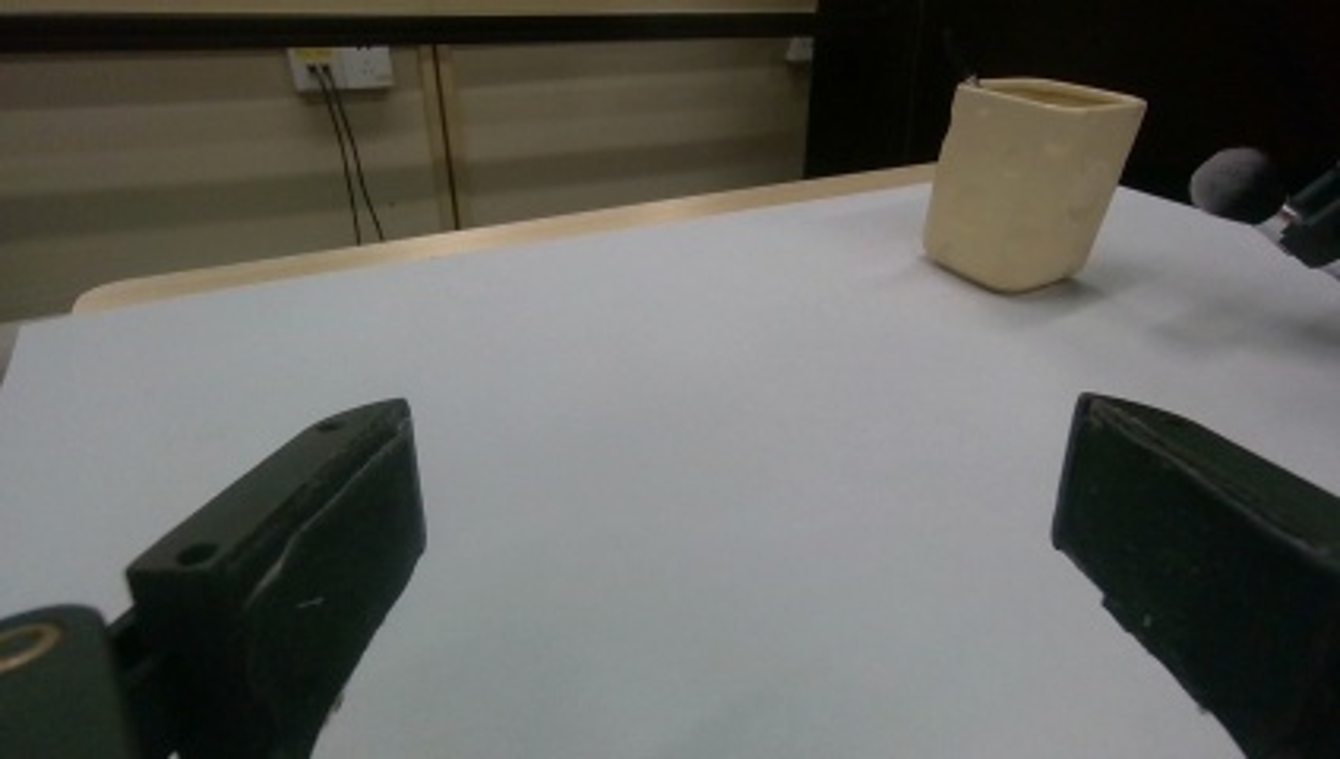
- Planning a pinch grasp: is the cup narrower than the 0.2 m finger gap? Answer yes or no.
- yes
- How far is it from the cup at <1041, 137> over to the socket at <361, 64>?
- 1.262 m
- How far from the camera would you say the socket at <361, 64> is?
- 1.257 m
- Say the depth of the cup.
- 0.360 m
